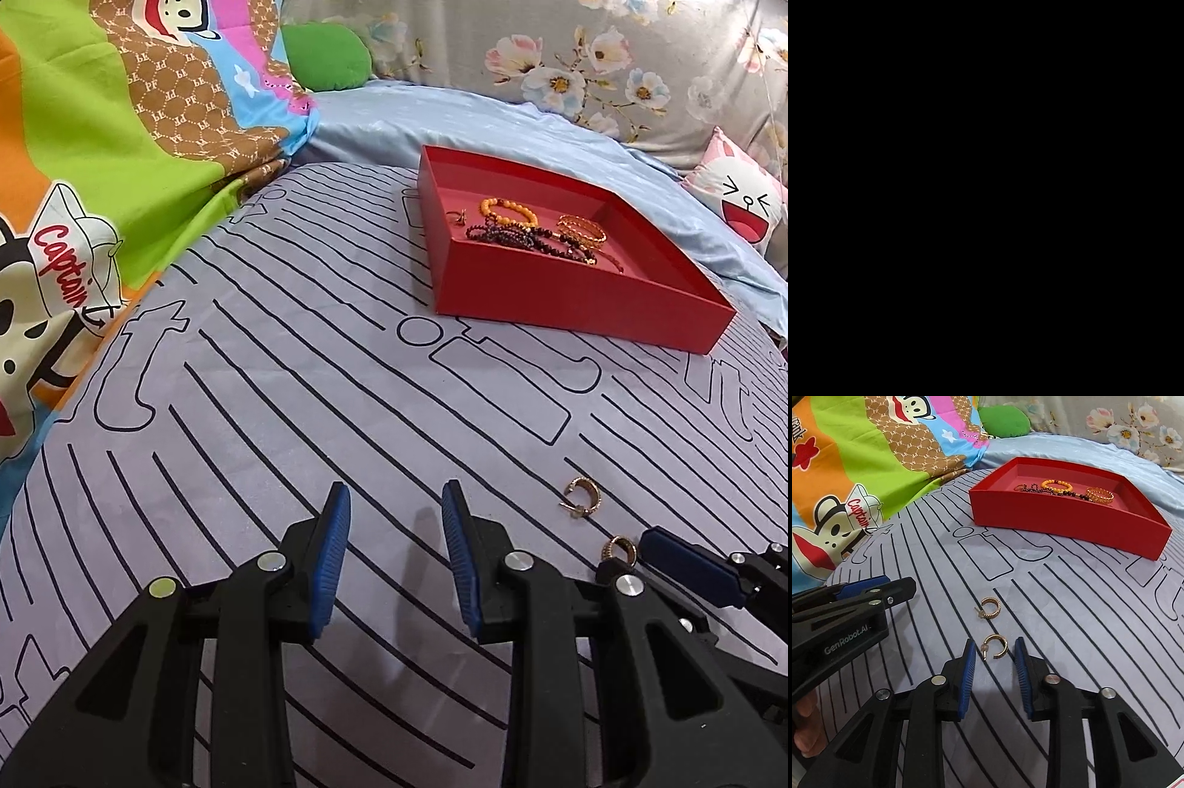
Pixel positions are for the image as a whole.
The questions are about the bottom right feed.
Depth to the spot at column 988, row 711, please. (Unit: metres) 0.099 m
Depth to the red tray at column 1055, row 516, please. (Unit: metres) 0.179 m
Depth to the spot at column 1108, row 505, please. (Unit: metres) 0.249 m
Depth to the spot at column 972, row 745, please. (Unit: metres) 0.084 m
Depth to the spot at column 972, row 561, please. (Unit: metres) 0.186 m
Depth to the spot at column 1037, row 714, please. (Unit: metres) 0.062 m
